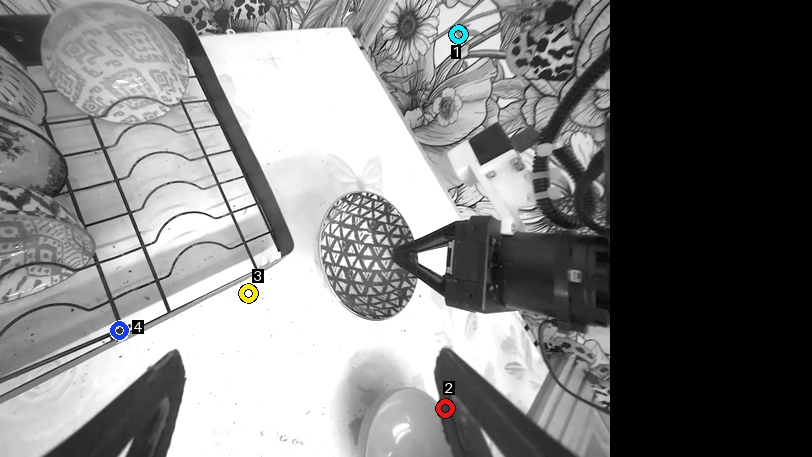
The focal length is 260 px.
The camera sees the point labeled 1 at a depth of 42.6 centimetres.
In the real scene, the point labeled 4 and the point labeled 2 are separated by 21.4 centimetres, point to point.
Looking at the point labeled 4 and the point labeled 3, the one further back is the point labeled 3.
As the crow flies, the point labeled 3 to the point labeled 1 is 52.0 centimetres.
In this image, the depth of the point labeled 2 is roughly 9.2 centimetres.
